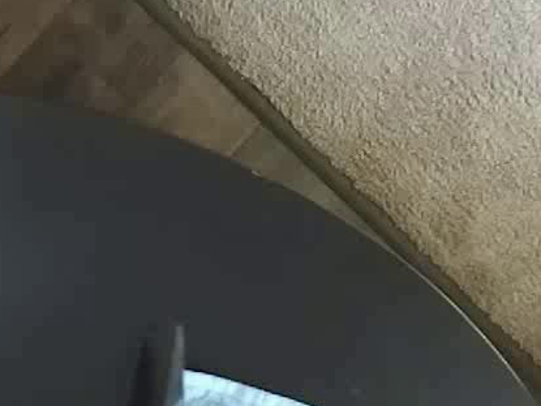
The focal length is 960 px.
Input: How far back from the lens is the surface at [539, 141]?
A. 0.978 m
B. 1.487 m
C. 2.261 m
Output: B.
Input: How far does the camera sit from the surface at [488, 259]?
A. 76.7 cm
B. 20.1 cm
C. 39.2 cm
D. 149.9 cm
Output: D.
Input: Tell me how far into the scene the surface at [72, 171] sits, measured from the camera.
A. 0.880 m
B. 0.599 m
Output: B.
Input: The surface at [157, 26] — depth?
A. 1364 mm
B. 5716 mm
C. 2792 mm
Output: A.
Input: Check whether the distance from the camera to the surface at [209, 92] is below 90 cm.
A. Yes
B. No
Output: B.
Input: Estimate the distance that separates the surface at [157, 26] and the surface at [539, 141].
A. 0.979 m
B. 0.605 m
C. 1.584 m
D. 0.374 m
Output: B.
